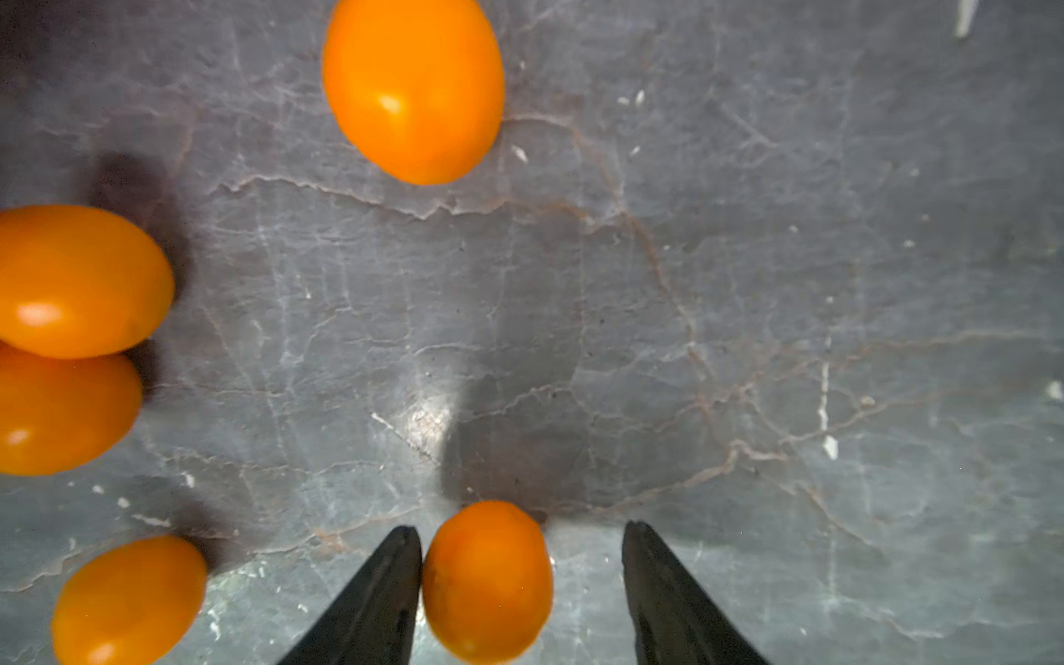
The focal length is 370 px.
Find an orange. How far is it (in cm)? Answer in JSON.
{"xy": [489, 580], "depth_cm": 8.3}
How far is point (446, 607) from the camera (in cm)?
8.4
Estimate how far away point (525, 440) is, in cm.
10.2
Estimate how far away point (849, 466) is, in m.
0.095
